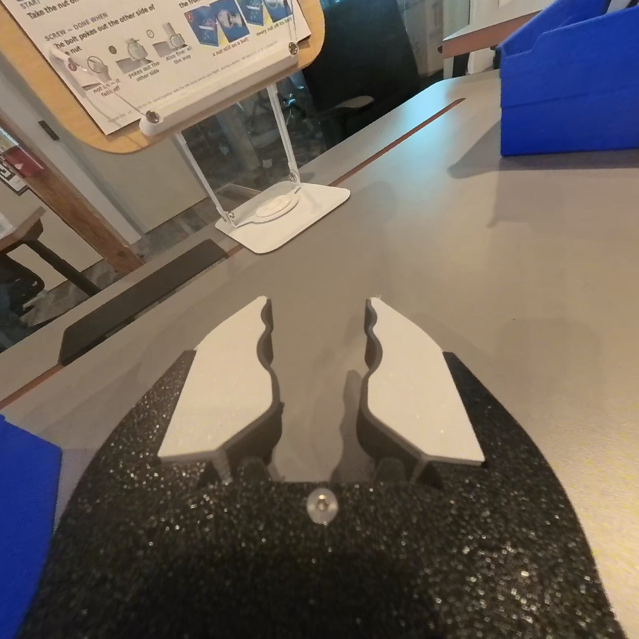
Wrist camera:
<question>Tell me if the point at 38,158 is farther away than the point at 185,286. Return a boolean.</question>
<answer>true</answer>
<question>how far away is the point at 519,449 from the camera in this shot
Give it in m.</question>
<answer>0.063 metres</answer>
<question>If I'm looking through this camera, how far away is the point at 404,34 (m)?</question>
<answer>1.027 metres</answer>
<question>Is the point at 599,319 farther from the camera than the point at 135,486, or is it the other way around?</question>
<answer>the point at 599,319</answer>
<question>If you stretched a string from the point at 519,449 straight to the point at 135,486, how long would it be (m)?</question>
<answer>0.086 metres</answer>
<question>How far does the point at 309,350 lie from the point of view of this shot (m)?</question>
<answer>0.217 metres</answer>
